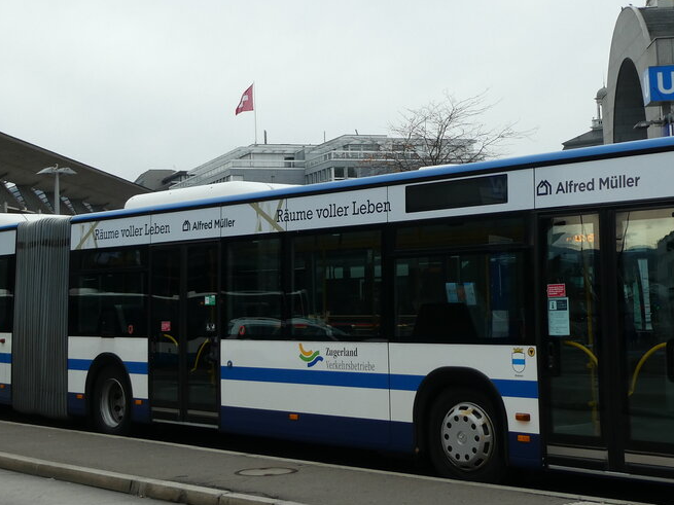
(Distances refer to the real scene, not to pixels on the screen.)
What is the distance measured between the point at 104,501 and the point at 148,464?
1436mm

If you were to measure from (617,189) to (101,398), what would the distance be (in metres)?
9.07

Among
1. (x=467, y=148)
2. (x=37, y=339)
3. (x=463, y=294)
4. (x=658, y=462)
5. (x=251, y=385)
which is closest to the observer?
(x=658, y=462)

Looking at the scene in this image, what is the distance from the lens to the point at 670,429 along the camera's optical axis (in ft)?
28.6

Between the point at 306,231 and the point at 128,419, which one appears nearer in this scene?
the point at 306,231

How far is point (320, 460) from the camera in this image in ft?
42.6

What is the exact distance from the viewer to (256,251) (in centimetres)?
1297

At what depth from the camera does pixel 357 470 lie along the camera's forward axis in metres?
11.3

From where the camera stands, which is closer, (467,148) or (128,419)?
(128,419)

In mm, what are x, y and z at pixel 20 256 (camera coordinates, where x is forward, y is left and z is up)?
(17767, 5195, -65)

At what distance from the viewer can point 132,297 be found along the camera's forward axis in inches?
595

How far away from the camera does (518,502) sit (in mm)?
9140

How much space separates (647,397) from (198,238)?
6.80 m

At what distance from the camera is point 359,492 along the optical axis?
10.0 metres

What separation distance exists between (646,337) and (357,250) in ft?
11.9

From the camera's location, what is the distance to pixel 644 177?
912 centimetres

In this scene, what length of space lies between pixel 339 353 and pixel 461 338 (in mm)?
1734

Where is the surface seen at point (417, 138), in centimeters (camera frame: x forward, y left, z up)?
(4188, -311, 443)

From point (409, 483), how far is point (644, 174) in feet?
11.7

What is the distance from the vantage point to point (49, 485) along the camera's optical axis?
1188 centimetres

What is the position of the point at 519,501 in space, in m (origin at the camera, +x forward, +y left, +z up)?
(9.19, -1.52, -2.07)

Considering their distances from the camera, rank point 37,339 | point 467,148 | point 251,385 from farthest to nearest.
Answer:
point 467,148
point 37,339
point 251,385

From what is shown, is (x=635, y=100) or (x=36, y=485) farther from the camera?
(x=635, y=100)
